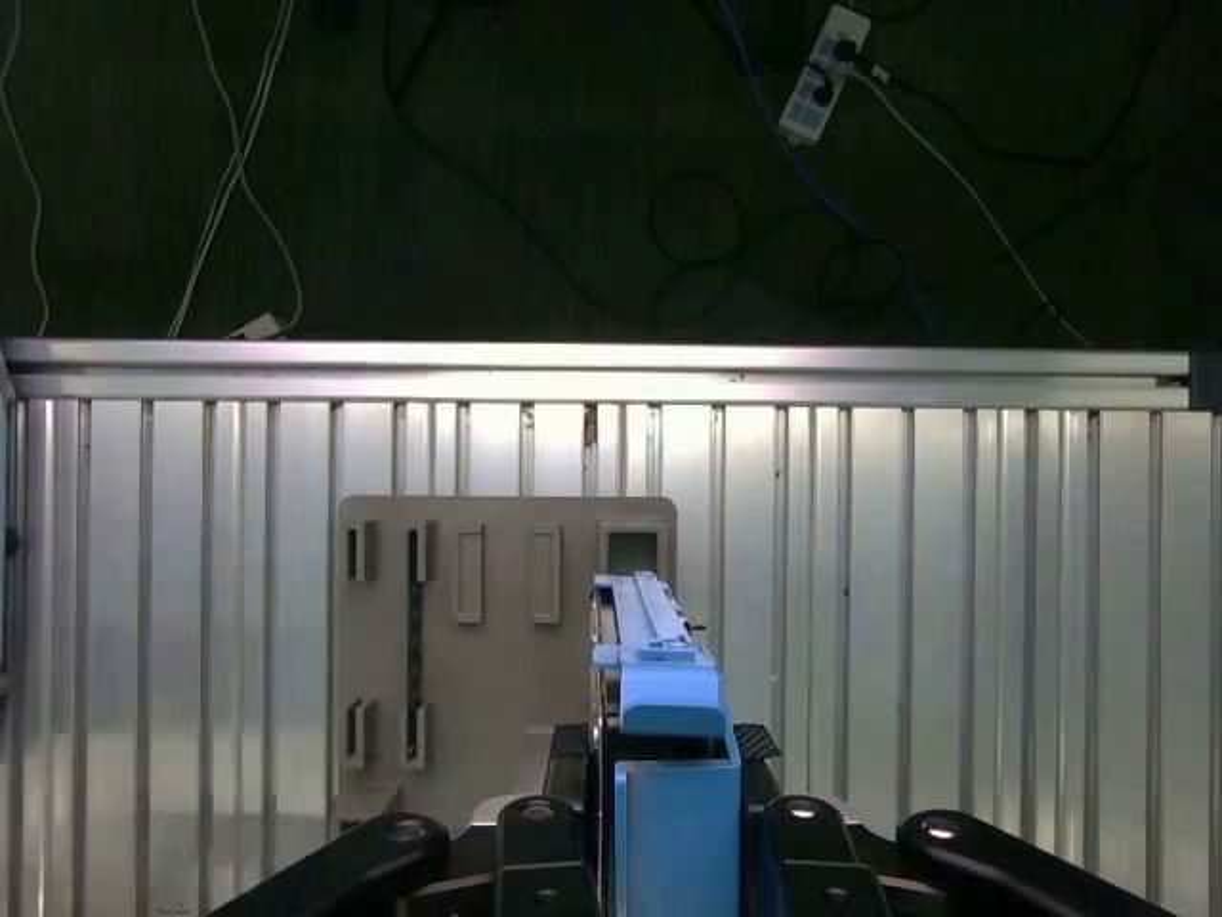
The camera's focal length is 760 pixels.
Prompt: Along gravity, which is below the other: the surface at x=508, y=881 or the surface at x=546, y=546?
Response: the surface at x=546, y=546

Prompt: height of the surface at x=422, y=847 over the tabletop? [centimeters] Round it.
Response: 37 centimetres

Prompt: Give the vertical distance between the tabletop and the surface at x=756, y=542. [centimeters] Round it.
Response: 0 centimetres

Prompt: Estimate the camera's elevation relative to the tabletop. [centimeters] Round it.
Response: 47 centimetres

